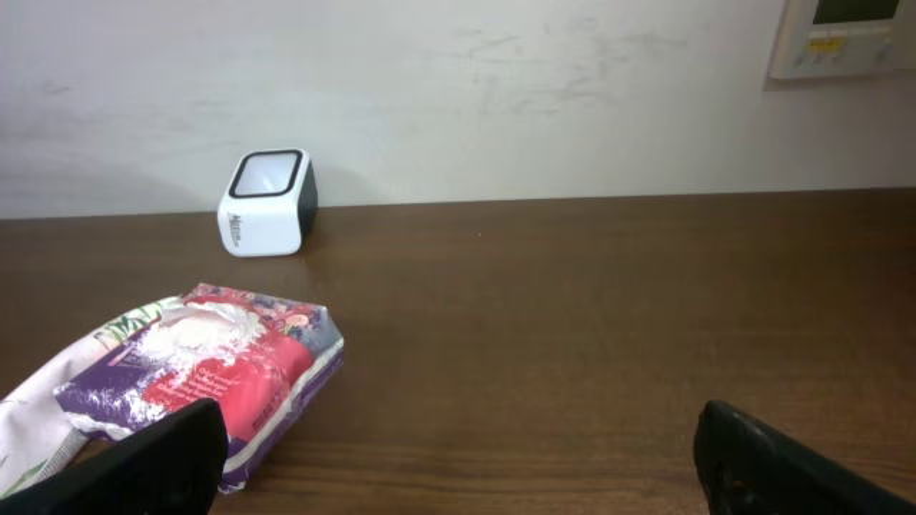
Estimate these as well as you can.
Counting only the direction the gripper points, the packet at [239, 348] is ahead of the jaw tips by 16 centimeters.
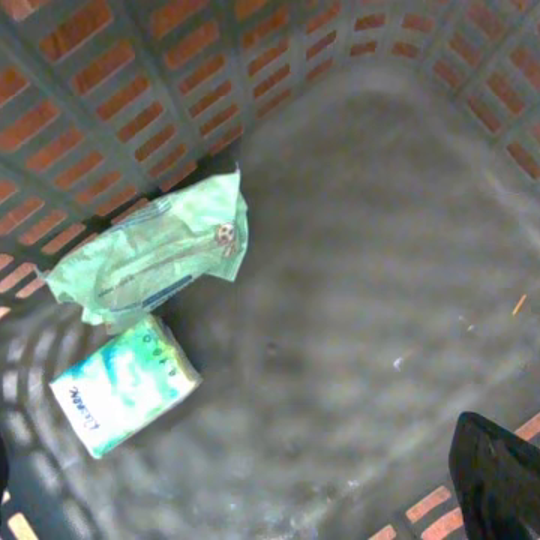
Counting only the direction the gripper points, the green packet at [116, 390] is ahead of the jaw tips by 15 centimeters.
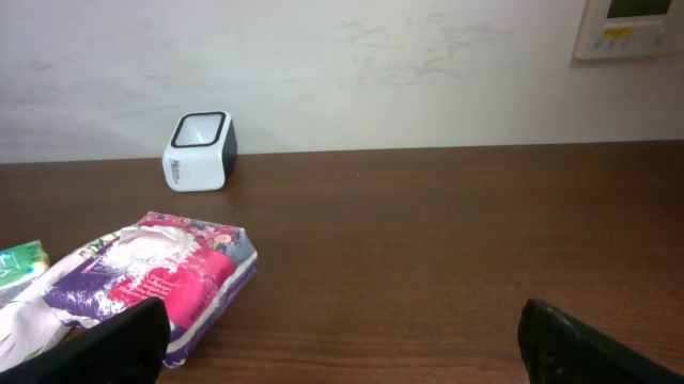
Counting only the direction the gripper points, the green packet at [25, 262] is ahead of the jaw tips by 19 centimeters.
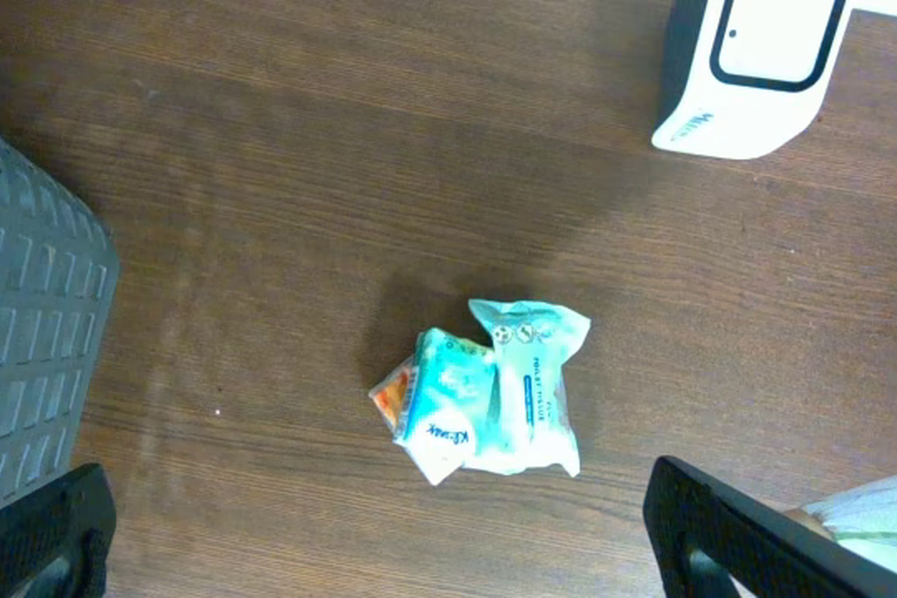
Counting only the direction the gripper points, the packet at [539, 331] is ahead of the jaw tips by 24 centimeters.
